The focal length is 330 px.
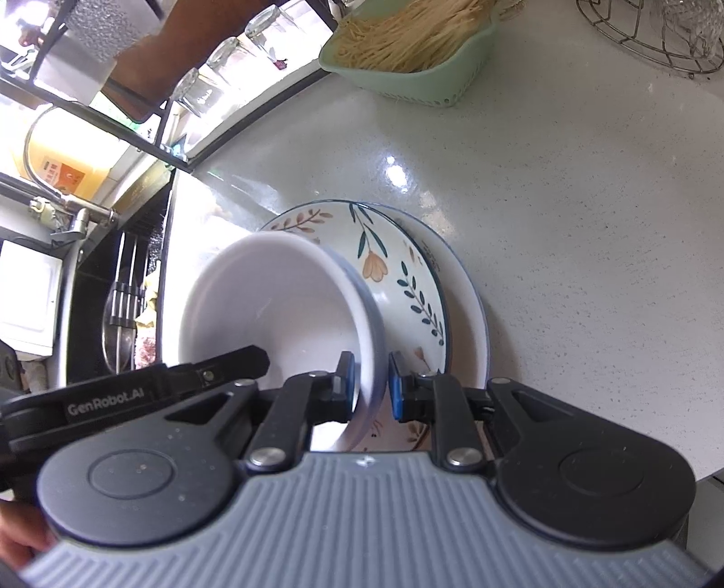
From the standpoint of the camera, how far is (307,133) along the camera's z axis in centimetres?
31.5

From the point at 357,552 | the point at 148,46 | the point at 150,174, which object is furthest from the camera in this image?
the point at 150,174

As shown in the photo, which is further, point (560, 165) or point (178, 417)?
point (560, 165)

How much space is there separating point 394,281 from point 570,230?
118 mm

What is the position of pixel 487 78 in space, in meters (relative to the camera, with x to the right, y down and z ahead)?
(0.104, -0.166, 0.231)

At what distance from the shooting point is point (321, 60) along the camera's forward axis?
23.8 centimetres

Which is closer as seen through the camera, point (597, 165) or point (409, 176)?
point (597, 165)

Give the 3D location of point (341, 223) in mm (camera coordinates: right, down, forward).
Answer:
(-15, -34, 213)

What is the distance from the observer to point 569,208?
183mm

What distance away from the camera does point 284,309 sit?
170mm

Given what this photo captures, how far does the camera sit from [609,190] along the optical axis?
17.1 cm

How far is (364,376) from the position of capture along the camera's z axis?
4.33 inches

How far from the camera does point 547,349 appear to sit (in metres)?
0.172

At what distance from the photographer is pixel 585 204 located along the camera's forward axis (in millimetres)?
178

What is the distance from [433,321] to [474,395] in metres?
0.081

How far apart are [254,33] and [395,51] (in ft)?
0.659

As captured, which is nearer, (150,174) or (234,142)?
(234,142)

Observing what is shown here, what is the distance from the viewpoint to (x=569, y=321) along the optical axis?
17.0 centimetres

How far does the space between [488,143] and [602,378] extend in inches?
7.06

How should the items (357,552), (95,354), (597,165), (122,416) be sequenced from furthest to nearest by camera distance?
(95,354) → (597,165) → (122,416) → (357,552)

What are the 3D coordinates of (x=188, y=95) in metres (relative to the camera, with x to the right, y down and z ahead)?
(-0.243, -0.248, 0.362)

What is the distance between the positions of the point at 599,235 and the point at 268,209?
284 millimetres

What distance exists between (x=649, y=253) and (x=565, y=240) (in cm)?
6.0
